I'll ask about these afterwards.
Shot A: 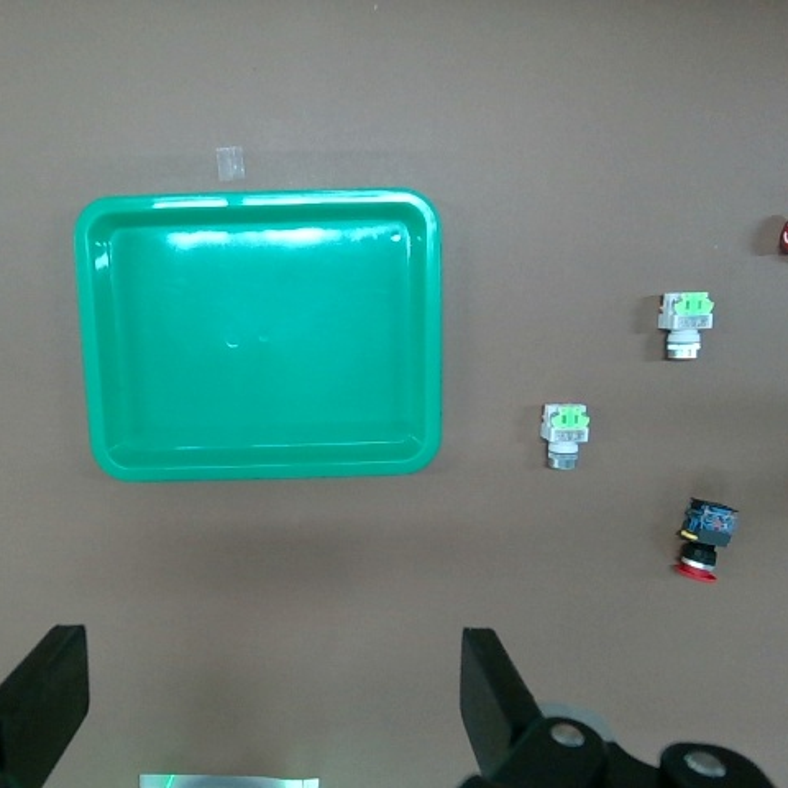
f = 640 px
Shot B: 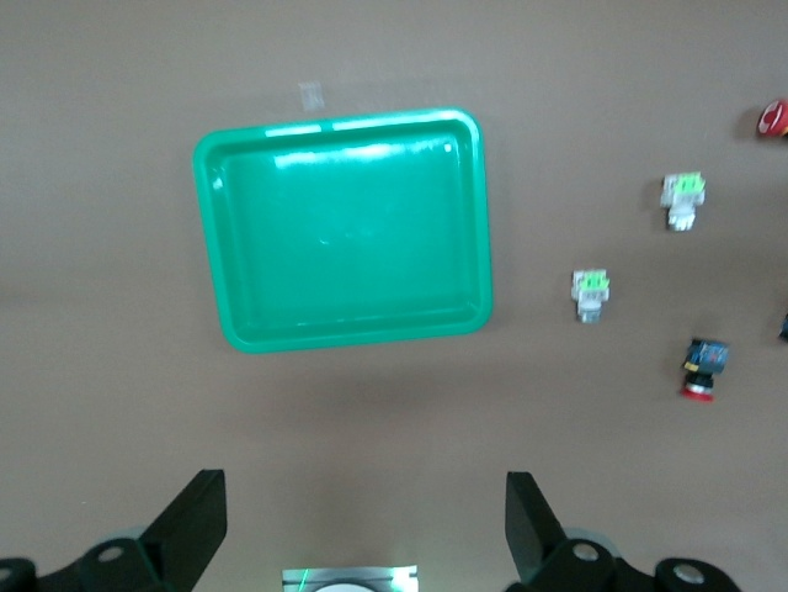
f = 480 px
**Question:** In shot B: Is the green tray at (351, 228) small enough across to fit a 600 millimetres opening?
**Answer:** Yep.

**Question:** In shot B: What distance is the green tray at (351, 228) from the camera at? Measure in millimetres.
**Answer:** Around 583 millimetres.

